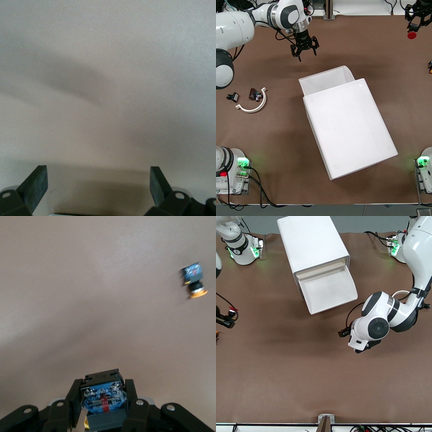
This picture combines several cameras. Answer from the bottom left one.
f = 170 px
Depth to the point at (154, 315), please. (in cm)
45.0 cm
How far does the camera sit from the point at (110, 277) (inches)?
16.9 in
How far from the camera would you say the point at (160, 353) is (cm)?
47.5 cm
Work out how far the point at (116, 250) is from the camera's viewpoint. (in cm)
41.3 cm
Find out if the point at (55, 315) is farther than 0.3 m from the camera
yes
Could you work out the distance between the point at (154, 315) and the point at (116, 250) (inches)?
7.4 in
